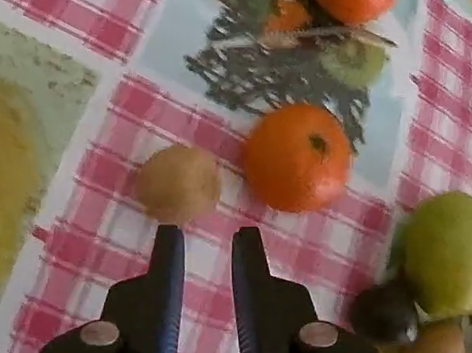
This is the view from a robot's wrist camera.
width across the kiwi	29 mm.
